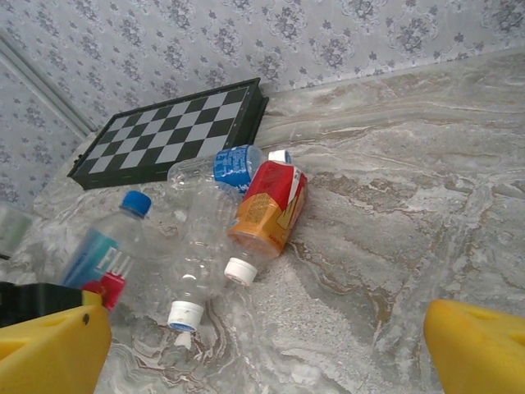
### In 'from the camera, the white cap at (186, 314) is on the ___ of the red label at (271, 205)', which option is incorrect, left or right?
Right

### Which is nearer the left edge of the frame, the white cap at (186, 314) or the red label at (271, 205)?
The white cap

